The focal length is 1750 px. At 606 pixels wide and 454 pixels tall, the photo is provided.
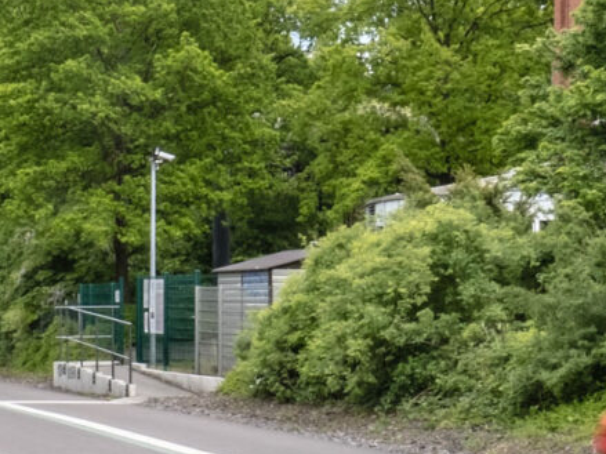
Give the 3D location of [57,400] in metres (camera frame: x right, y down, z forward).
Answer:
(-5.00, 3.52, 35.39)

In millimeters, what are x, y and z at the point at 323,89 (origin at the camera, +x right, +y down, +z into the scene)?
(450, -3183, 40258)

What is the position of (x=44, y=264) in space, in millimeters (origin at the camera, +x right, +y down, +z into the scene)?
(-7823, 1123, 52550)

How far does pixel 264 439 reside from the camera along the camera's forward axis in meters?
24.2

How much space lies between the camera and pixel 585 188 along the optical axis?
987 inches

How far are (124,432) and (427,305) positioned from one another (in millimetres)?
4953

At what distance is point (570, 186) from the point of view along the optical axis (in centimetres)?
2527

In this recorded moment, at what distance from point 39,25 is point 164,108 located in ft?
13.3

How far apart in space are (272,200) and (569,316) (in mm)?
32345

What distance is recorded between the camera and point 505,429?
2232 centimetres

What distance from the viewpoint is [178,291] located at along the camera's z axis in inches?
1713

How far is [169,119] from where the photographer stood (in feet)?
154

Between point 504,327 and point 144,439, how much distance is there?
17.4 feet

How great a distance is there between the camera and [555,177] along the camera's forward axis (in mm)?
25473

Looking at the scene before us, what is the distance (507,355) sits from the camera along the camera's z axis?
2349 centimetres

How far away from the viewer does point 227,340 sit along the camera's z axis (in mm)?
38654
